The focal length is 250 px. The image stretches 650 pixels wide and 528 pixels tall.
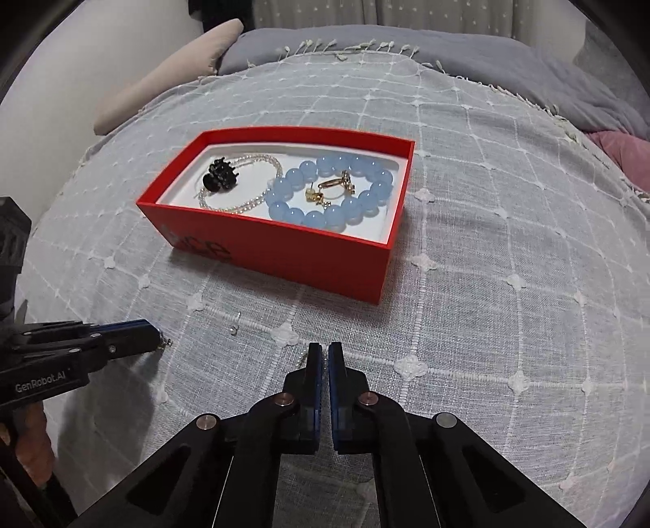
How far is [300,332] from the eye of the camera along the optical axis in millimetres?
142

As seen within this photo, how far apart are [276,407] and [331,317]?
76mm

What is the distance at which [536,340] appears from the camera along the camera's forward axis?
117mm

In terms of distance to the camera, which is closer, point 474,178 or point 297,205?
point 297,205

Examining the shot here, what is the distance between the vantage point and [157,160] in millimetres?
284

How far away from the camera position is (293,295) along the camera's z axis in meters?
0.154

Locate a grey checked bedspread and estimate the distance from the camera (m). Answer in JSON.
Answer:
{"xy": [507, 252], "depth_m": 0.151}

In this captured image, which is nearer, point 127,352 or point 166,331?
point 127,352

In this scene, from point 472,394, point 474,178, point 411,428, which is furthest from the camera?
point 474,178

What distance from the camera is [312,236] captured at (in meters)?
0.106

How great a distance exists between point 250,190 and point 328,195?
0.181ft

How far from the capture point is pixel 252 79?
432 mm

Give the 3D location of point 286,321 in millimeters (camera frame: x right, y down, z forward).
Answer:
(-23, 21, 146)

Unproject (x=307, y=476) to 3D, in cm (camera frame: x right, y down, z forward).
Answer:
(-1.0, 9.8, 10.2)

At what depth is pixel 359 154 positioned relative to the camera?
0.148m

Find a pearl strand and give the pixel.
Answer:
[240,182]

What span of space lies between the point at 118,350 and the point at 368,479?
0.523 feet

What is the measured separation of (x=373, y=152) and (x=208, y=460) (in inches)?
7.06

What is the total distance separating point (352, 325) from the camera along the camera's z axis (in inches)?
5.53

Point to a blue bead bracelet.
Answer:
(331, 195)
